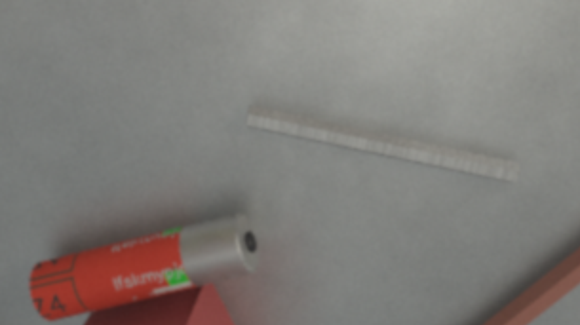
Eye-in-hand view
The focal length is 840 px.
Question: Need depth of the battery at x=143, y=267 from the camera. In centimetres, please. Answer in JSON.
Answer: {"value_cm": 19.5}

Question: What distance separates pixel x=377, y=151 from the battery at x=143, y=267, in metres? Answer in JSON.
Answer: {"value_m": 0.059}

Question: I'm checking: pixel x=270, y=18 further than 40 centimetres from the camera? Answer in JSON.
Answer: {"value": false}

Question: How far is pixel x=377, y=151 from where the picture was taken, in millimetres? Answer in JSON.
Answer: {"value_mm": 187}

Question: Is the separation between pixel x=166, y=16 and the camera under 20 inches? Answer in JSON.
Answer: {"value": true}

